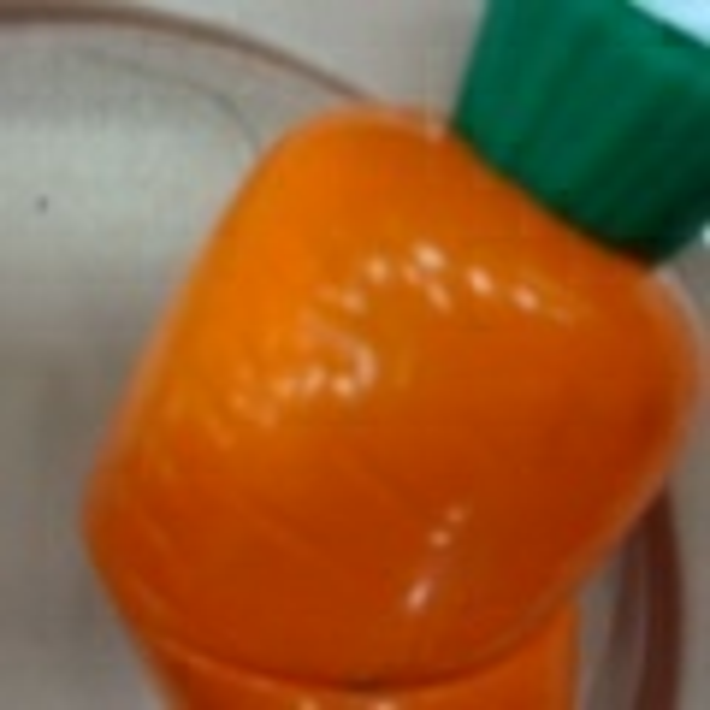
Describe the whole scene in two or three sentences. A shiny orange carrot-like object with a ribbed green top fills most of the view, with more orange continuing off the bottom edge. Behind it is a pale grey surface with a curved brownish rim, like a round plate or dish. No gripper fingers can be made out.
The spot at pixel (139, 647) — depth? approx. 6.2 cm
what depth is the spot at pixel (192, 606) at approx. 5.5 cm
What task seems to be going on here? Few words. Unclear, maybe handling a toy carrot
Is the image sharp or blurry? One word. Blurry
camera to the point @ (91, 298) distance pls approx. 8.3 cm
At what distance from the camera does the spot at pixel (529, 624) appear? approx. 5.9 cm
